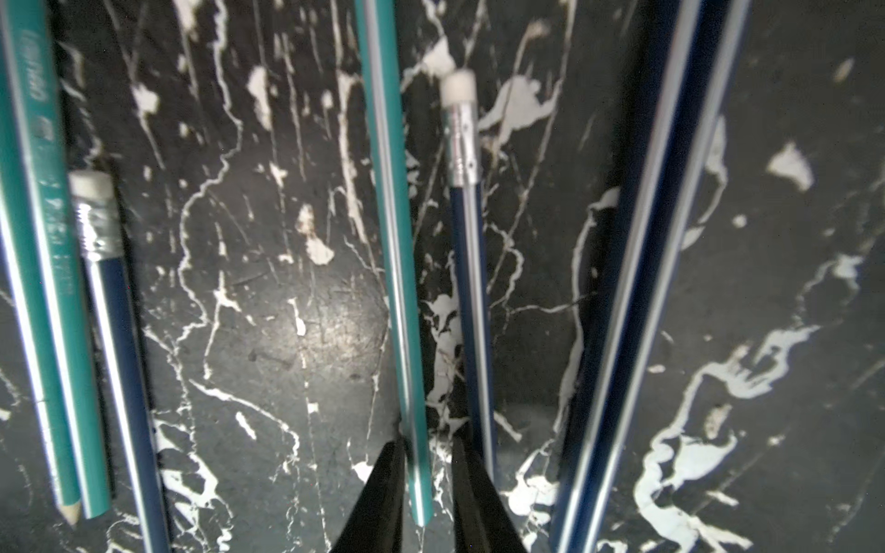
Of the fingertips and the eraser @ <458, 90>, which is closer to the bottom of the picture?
The fingertips

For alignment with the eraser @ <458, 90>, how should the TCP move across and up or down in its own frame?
Right 0.5 cm, then up 9.2 cm

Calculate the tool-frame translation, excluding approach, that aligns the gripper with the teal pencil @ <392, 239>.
Left 0.9 cm, then up 6.3 cm

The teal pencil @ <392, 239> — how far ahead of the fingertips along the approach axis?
0.6 cm

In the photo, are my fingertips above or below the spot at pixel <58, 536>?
Above

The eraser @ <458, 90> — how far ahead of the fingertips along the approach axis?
0.8 cm

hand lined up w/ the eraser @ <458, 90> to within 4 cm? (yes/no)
No

